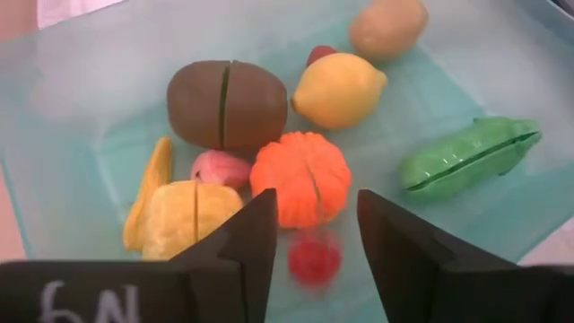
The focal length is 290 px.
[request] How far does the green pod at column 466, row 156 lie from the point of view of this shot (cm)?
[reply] Approx. 15.3 centimeters
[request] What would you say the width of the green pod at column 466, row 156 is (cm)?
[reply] Approx. 2.9 centimeters
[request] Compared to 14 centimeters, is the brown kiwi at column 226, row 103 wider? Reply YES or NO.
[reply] NO
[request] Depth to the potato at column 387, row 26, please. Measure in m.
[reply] Approx. 0.182 meters
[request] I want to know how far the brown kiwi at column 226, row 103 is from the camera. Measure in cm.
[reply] Approx. 14.3 centimeters
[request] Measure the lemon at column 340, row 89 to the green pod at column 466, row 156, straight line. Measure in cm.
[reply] Approx. 7.7 centimeters
